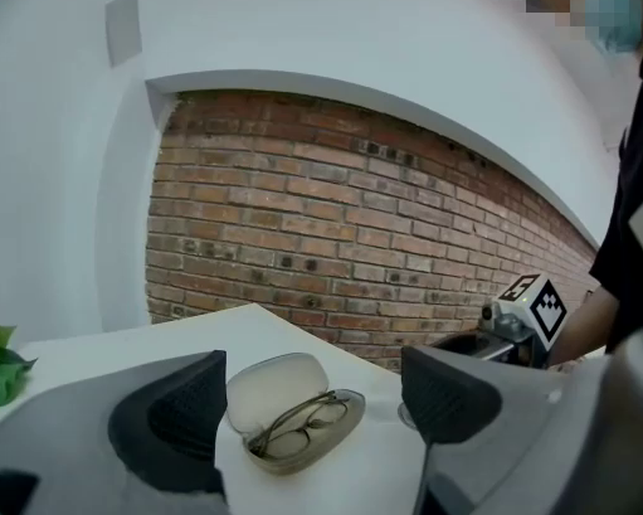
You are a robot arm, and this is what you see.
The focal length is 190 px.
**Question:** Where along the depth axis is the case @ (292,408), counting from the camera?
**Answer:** about 18.7 centimetres

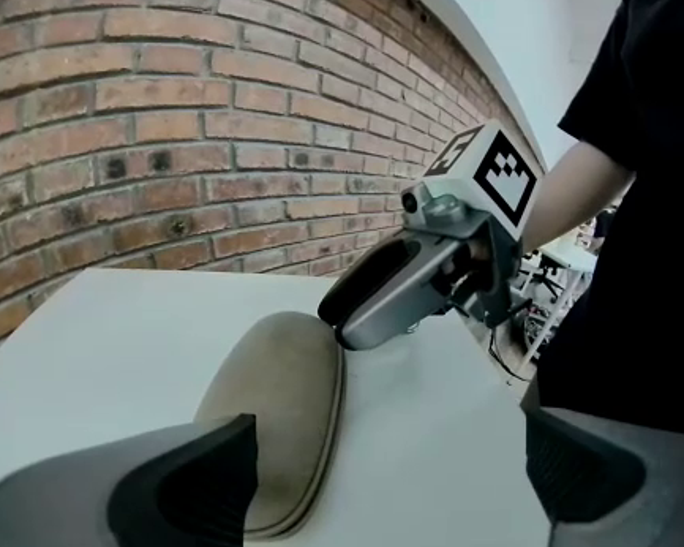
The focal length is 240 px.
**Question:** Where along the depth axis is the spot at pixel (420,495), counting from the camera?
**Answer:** about 10.4 centimetres

